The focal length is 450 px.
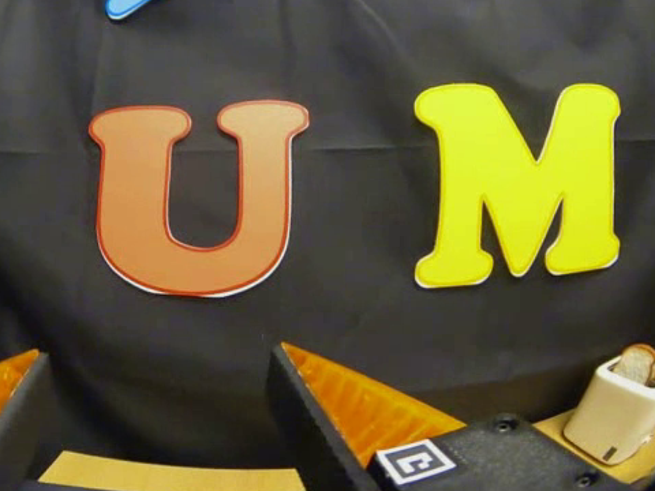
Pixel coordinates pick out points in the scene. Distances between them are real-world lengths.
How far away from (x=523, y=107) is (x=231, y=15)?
1.455ft

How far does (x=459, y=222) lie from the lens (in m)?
0.554

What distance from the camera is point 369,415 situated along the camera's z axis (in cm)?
11.2

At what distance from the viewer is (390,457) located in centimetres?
8.5

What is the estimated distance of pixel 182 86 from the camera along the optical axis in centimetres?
53.6

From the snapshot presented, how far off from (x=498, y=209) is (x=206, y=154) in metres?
0.402

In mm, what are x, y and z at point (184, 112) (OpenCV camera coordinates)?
(-188, -205, 535)

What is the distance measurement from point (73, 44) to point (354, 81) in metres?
0.442

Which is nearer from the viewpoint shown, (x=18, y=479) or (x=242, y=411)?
(x=18, y=479)

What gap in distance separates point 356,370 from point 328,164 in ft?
1.013

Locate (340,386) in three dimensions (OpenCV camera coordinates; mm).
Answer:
(7, 49, 128)

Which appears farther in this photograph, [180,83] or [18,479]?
[180,83]

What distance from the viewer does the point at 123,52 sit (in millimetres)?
526

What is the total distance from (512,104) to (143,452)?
2.572 ft

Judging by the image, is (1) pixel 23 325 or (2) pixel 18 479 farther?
(1) pixel 23 325

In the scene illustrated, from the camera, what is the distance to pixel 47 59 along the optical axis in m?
0.505

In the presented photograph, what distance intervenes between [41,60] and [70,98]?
3.99 inches

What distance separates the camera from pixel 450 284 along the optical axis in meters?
0.564

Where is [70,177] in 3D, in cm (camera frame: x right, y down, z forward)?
(-35.4, -10.1, 51.5)

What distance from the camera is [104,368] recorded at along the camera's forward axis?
536mm

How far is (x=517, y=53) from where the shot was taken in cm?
51.9
